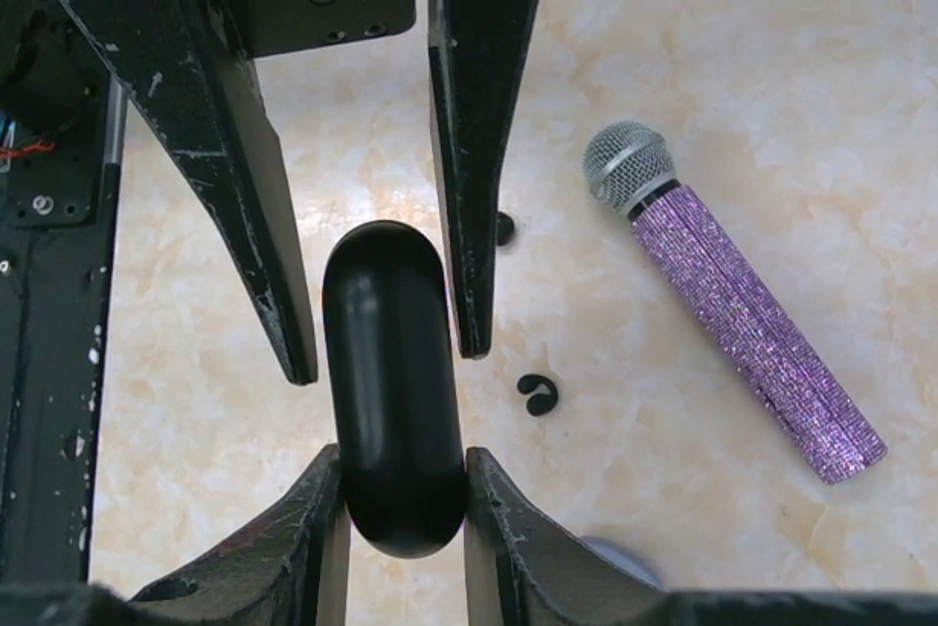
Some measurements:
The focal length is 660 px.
1. Is the purple glitter microphone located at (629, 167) located at the right of the gripper, in this picture?
A: No B: Yes
B
2. Where's the black earbud located at (534, 382) relative to the claw, left or right?
A: left B: right
B
3. In the direction the gripper is pointing, how far off is the purple glitter microphone?
A: 10 inches B: 5 inches C: 2 inches
A
4. What's the along-axis gap between the gripper tips and the black earbud located at (534, 382)?
A: 31 inches B: 3 inches C: 15 inches D: 7 inches
D
